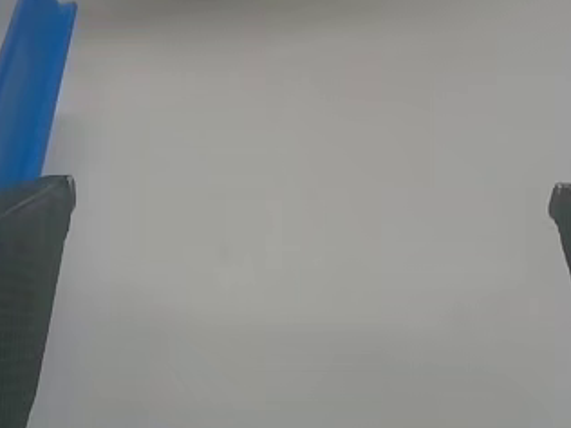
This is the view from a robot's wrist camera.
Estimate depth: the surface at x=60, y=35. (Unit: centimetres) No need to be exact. 19 centimetres.
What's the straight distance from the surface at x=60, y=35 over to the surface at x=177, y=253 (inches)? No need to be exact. 3 inches.
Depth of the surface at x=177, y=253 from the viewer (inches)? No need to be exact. 7 inches.
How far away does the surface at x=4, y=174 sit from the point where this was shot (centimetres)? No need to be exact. 15 centimetres.
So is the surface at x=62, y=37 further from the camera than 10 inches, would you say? No.
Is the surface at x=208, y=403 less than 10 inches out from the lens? Yes.
